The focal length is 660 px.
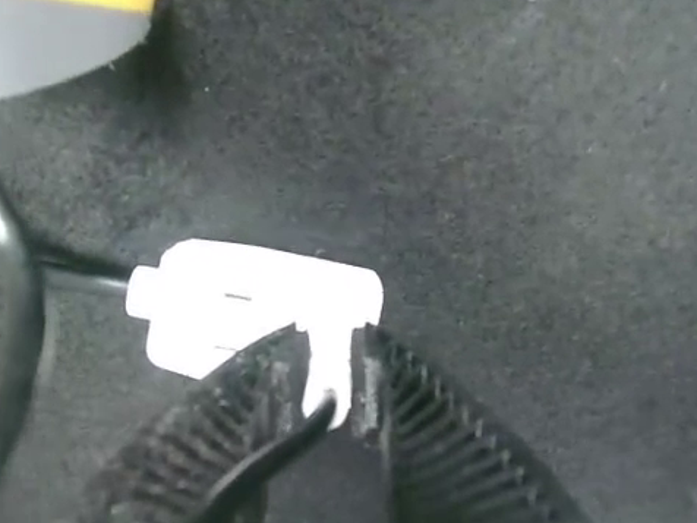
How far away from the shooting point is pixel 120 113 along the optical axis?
157 millimetres

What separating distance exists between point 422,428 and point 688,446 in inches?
3.88

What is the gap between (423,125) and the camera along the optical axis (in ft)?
0.502

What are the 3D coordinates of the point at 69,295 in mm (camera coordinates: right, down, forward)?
(-69, 8, 167)

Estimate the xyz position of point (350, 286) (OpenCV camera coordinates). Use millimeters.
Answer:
(1, 6, 150)

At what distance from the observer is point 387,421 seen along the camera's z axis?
10.8 centimetres

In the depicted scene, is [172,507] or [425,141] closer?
[172,507]

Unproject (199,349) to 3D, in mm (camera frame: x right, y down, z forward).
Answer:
(-34, 20, 153)

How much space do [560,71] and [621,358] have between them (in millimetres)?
71

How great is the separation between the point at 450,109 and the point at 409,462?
8.5 centimetres

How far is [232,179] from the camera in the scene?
15.9 centimetres

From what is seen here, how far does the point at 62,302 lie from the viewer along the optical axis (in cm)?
16.8

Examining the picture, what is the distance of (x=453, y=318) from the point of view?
0.163 meters

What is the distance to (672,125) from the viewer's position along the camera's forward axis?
149 millimetres

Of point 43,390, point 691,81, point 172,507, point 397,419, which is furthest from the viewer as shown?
point 43,390

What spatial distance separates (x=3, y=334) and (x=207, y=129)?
0.074 metres

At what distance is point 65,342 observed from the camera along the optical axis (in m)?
0.170

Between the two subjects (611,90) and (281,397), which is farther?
(611,90)

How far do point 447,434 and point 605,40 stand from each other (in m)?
0.097

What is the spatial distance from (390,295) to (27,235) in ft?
0.293

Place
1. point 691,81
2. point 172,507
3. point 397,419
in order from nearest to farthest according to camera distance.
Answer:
1. point 172,507
2. point 397,419
3. point 691,81

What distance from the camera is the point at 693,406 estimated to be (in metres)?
0.164

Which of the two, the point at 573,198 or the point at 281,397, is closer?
the point at 281,397
